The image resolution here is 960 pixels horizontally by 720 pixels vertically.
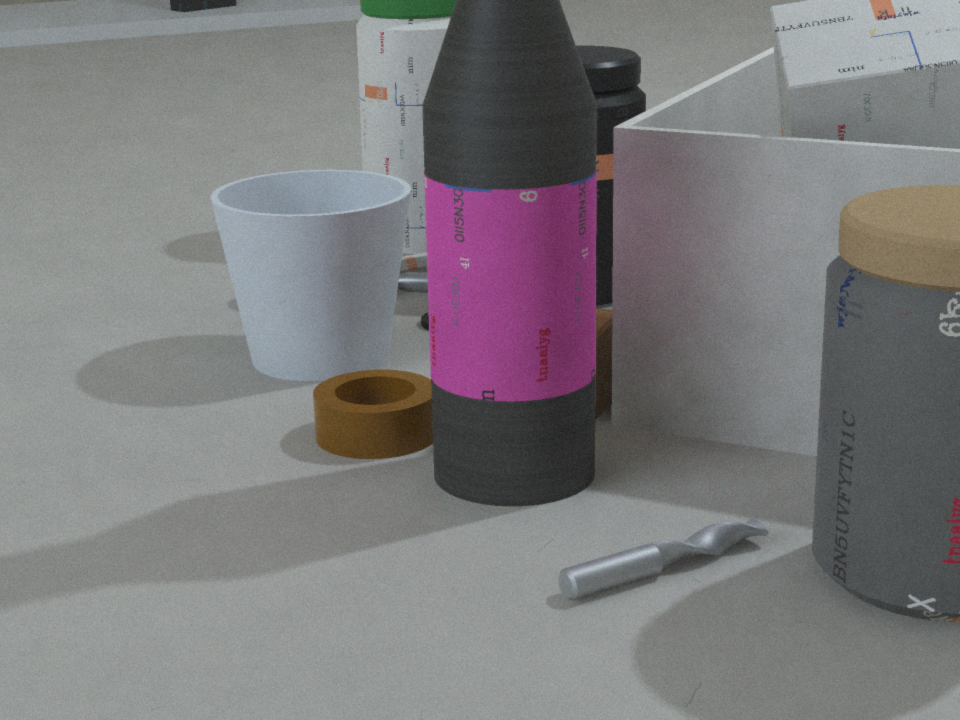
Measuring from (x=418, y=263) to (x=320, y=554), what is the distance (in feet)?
1.079

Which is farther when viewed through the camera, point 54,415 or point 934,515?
point 54,415

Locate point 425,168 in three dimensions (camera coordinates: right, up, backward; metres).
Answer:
(-0.019, 0.066, -0.557)

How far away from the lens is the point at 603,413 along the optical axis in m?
0.657

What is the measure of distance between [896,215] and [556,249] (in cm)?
11.9

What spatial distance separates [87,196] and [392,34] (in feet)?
0.981

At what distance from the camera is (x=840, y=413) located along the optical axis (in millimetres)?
486

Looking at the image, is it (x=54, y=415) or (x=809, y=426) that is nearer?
(x=809, y=426)

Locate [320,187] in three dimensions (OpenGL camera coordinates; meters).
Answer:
(-0.073, 0.079, -0.743)

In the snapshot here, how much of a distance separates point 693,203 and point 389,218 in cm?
14.4

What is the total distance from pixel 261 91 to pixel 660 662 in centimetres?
101.4

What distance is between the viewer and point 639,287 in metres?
0.621

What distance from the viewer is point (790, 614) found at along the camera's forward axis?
494 mm

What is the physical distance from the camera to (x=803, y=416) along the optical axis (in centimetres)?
60.8

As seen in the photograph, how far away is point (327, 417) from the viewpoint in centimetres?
61.9

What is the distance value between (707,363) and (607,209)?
175 mm

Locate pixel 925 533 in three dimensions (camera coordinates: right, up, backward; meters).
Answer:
(0.131, -0.051, -0.474)

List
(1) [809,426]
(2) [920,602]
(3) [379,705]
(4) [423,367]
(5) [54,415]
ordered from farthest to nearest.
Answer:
(4) [423,367] → (5) [54,415] → (1) [809,426] → (2) [920,602] → (3) [379,705]

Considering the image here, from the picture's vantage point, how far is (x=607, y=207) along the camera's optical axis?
0.774 meters

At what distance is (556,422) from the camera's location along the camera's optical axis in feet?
1.858

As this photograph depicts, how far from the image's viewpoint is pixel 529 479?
570 mm

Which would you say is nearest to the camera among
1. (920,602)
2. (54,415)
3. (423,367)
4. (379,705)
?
(379,705)

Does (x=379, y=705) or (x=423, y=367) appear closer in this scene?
(x=379, y=705)
